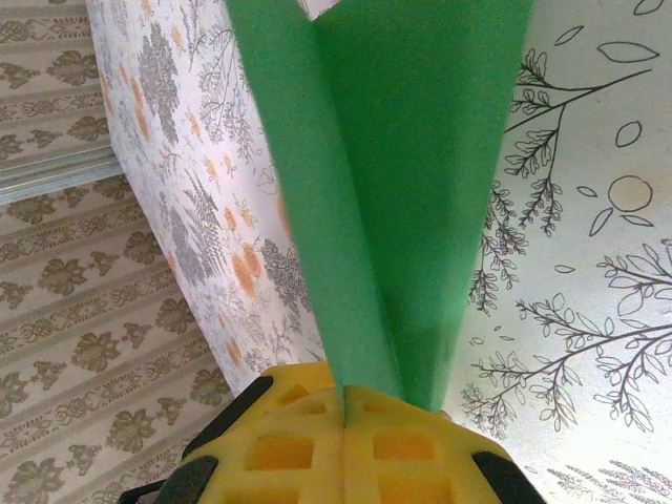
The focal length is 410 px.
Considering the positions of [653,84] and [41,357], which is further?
[41,357]

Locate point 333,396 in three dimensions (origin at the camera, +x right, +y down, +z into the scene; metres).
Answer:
(-0.001, 0.030, 0.084)

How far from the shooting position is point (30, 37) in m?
0.502

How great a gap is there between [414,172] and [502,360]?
76 mm

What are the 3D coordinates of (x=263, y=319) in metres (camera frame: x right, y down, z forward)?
(-0.069, 0.062, 0.372)

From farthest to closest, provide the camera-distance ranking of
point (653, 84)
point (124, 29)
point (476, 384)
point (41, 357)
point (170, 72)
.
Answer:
point (41, 357), point (124, 29), point (170, 72), point (476, 384), point (653, 84)

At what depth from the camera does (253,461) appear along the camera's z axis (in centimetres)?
6.7

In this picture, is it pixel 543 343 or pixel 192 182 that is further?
pixel 192 182

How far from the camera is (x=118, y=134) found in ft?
2.061

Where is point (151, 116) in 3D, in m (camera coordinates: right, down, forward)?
(-0.194, -0.141, 0.422)

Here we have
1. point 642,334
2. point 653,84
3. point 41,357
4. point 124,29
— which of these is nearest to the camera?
point 653,84

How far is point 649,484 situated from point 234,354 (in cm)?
47.4

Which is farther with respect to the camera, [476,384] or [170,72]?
[170,72]

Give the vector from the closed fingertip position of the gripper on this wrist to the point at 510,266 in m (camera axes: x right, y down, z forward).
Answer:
(0.054, -0.031, 0.037)

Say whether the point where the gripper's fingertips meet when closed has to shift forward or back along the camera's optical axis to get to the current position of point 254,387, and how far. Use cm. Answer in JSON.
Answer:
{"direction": "forward", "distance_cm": 4.8}

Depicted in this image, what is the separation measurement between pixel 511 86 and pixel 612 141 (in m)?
0.029

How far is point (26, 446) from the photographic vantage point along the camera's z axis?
0.597m

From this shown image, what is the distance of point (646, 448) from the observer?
0.116 meters

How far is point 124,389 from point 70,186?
0.378m

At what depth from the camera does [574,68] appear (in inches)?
3.73

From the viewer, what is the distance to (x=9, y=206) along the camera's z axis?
69.5 centimetres

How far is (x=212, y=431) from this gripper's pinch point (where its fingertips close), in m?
0.066

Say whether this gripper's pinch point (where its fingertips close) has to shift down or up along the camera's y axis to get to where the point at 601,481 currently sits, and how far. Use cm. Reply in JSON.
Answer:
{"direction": "down", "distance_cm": 4.0}

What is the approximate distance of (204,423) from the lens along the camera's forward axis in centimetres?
69.3

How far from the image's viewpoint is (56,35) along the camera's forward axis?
0.516 m

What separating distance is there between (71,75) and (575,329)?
70.3 centimetres
